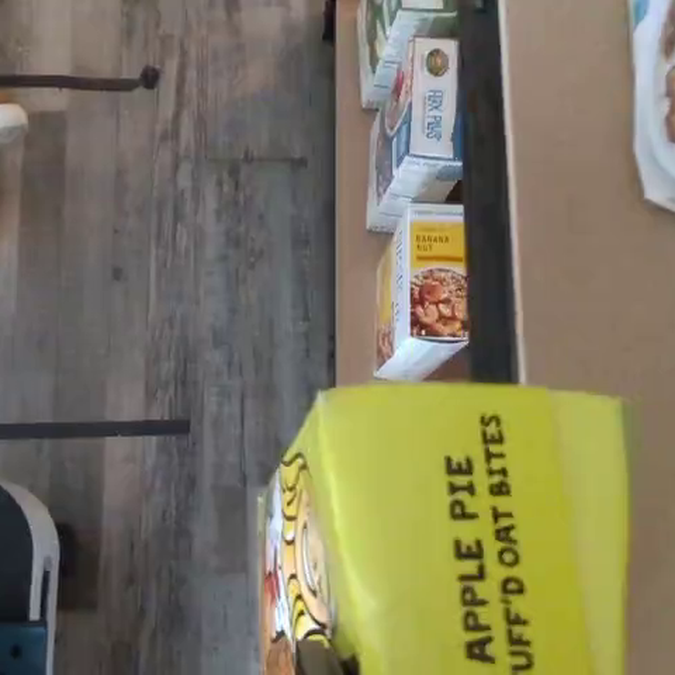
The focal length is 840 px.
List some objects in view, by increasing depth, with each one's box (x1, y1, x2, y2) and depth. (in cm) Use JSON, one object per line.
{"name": "cereal box", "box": [375, 204, 470, 381], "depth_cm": 78.1}
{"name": "cereal box", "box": [367, 38, 463, 232], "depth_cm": 81.7}

